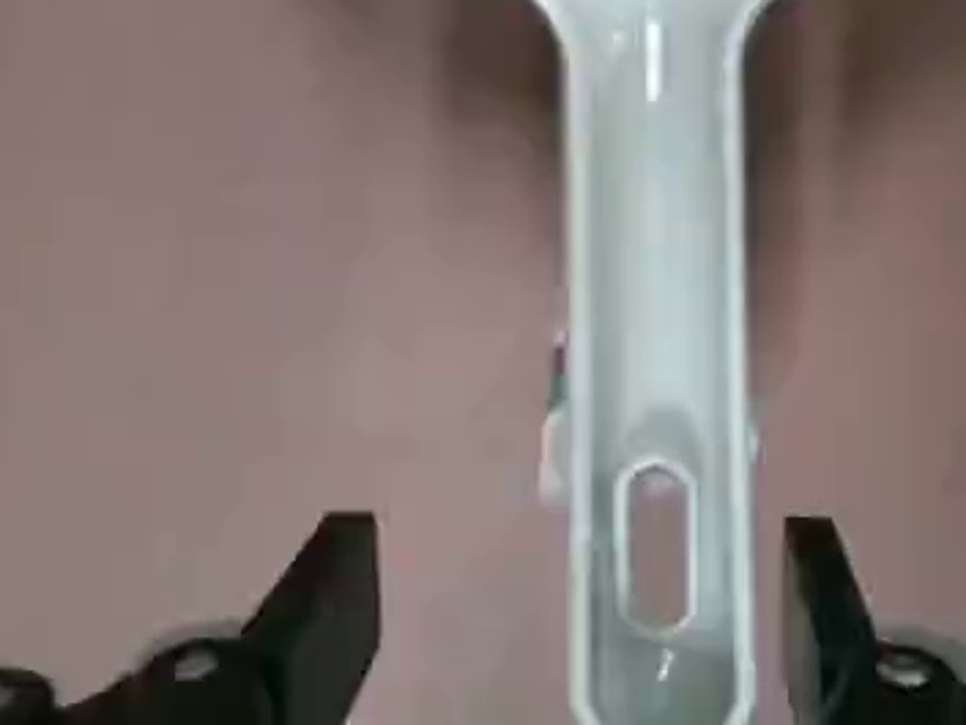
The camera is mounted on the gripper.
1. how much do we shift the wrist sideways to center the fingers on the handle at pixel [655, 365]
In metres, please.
Right: 0.010 meters
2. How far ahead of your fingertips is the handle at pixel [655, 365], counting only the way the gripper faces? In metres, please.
0.014 meters
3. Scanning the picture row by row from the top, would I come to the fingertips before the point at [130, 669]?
Yes
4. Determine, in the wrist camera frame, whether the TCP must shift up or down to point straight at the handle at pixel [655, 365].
Up
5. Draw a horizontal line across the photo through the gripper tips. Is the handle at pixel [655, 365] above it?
Yes
